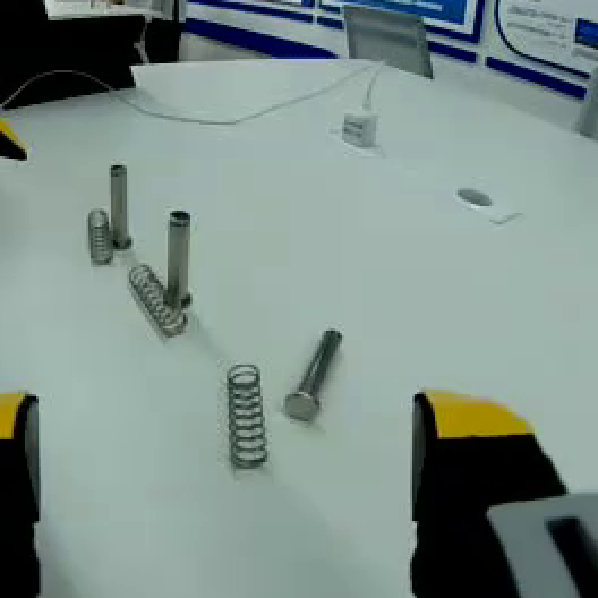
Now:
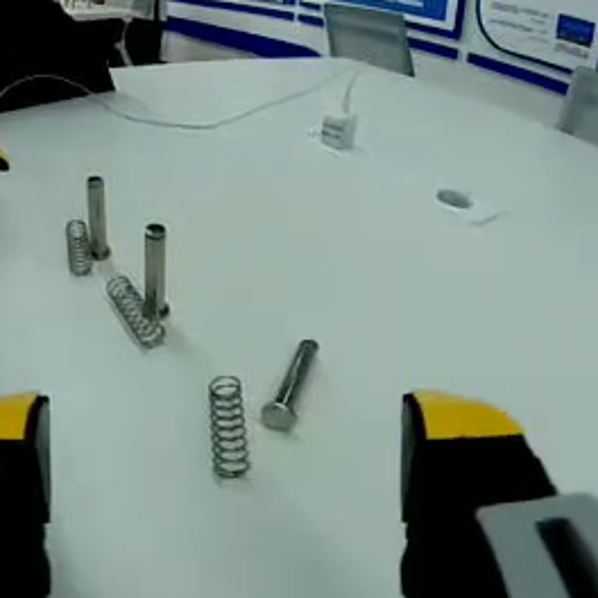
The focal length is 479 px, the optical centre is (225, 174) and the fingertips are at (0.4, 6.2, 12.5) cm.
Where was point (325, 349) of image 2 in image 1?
[347, 339]
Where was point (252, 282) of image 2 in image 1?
[273, 272]
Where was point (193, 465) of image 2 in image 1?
[208, 455]
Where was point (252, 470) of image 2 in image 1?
[269, 459]
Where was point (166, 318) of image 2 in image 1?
[188, 307]
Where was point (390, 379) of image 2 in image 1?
[410, 370]
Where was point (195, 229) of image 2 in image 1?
[217, 220]
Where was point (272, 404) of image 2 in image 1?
[296, 393]
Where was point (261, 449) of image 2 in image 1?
[280, 439]
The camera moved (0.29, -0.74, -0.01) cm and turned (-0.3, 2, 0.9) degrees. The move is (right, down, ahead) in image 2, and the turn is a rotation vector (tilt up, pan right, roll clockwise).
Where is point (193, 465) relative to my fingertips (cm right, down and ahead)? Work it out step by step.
Match in image 1: (208, 455)
Lens distortion: too large to triangulate
Depth by eye ≈ 17.9 cm
Right of the camera ≈ -1.4 cm
Down from the camera ≈ 12.6 cm
From the fingertips = (right, down, depth) − fingertips = (-1.4, 12.6, 17.9) − (0.4, 6.2, 12.5) = (-1.8, 6.4, 5.4) cm
Would closing now pinch that exact spot? no
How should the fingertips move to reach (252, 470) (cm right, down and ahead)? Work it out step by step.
Match in image 1: (269, 459)
Lens distortion: too large to triangulate
Depth by eye ≈ 17.9 cm
Right of the camera ≈ 1.2 cm
Down from the camera ≈ 12.8 cm
From the fingertips = (right, down, depth) − fingertips = (1.2, 12.8, 17.9) − (0.4, 6.2, 12.5) = (0.8, 6.6, 5.4) cm
Would closing now pinch that exact spot? no
